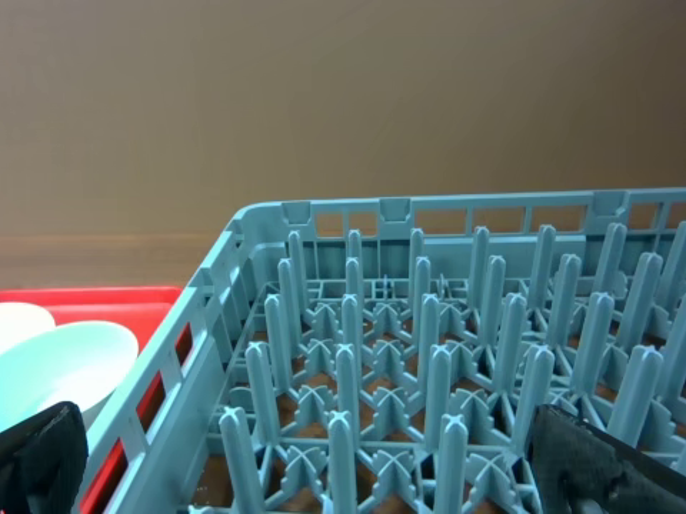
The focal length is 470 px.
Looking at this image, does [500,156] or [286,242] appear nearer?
[286,242]

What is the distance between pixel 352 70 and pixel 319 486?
0.453m

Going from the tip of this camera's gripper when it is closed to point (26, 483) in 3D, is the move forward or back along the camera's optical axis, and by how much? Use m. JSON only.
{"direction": "back", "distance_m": 0.023}

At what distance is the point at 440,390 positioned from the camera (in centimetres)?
26.8

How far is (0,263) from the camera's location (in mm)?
600

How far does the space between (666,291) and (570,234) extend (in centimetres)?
8.9

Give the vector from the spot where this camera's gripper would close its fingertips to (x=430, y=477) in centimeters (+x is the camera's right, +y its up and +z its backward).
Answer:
(6.0, -10.0, -19.1)

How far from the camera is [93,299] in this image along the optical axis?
0.486 m

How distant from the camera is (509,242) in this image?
0.455 m

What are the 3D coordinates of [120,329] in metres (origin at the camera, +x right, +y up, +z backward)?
(-0.181, -0.059, -0.363)

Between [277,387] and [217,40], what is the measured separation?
422 millimetres

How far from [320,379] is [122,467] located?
0.162 m

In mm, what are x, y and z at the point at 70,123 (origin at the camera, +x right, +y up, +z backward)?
(-368, 181, -596)

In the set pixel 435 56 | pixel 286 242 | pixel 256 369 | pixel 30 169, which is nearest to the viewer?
pixel 256 369

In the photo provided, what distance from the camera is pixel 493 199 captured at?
441 millimetres

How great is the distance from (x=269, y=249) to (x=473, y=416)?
0.250 metres

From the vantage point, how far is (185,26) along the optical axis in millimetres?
538

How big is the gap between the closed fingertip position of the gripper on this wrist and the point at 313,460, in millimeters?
204

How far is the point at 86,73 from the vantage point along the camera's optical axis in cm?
56.8

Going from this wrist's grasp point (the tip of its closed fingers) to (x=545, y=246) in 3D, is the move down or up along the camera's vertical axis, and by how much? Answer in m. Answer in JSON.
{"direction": "up", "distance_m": 0.044}

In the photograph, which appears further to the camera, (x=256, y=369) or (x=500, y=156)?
(x=500, y=156)

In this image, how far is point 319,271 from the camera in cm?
48.6

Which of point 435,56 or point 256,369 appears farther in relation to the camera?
point 435,56

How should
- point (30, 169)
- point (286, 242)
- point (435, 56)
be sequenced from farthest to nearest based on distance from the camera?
point (30, 169), point (435, 56), point (286, 242)

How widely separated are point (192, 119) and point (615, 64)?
0.499 metres

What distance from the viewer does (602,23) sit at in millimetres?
515

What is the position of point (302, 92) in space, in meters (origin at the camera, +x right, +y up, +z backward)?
(-0.051, 0.202, -0.564)
